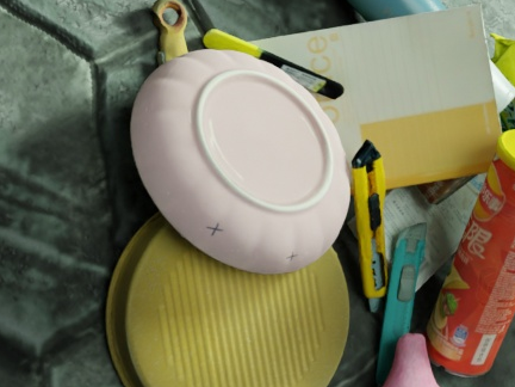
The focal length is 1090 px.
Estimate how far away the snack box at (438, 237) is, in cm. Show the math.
Edge pixels: (484, 174), (419, 286)
Real size ~ 11.9 cm
Size in the image = sqrt((484 - 419)**2 + (286 - 174)**2) = 129 px
Depth = focal length * real size / size in the image = 1090 * 11.9 / 129 = 100.6 cm
